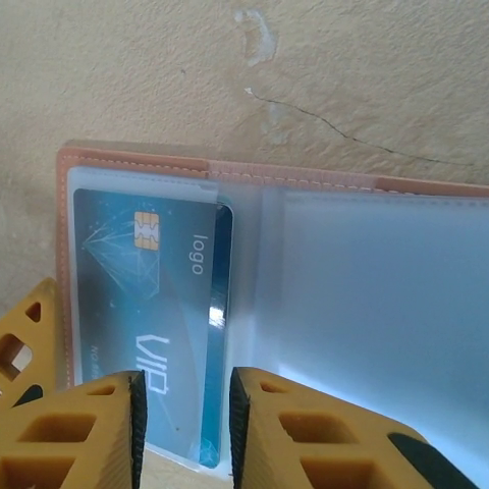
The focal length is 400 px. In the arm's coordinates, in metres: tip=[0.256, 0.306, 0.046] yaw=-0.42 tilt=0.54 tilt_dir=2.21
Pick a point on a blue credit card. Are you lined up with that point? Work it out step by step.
Blue credit card: at (151, 315)
Going straight down, the gripper lands at: (230, 343)
Offset right in the image ≈ -0.027 m
Offset up in the image ≈ 0.003 m
Image right, in the arm's axes = (cos(yaw), sin(yaw)) = (cos(-0.42), sin(-0.42)) = (0.913, -0.408)
Image up, in the arm's axes = (-sin(yaw), cos(yaw)) = (0.408, 0.913)
Move = offset right * image right + offset up * image up = -0.027 * (0.913, -0.408) + 0.003 * (0.408, 0.913) = (-0.023, 0.014) m
Goal = tip + move = (0.256, 0.306) + (-0.023, 0.014) = (0.233, 0.320) m
Length of the move = sqrt((-0.023)^2 + 0.014^2) = 0.027 m
Lined up (within 0.02 m)? 0.027 >= 0.02, so no
